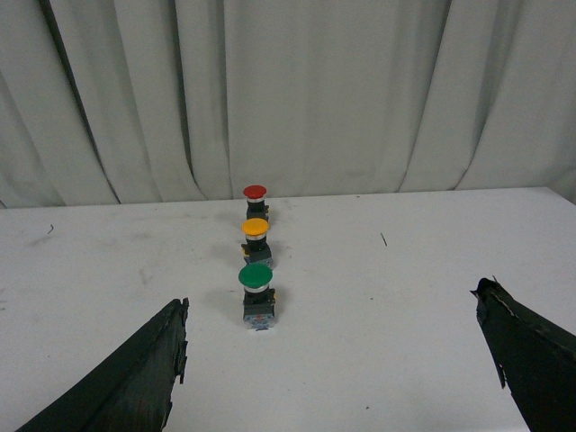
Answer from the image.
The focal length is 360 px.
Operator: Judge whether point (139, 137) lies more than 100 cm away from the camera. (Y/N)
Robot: N
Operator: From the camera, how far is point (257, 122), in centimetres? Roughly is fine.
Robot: It's 61 cm away.
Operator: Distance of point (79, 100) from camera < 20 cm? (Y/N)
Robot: N
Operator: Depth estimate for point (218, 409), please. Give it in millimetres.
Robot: 348 mm or so.
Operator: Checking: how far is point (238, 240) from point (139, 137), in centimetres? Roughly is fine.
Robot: 26 cm or so.
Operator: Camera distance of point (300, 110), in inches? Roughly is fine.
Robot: 24 in or so.
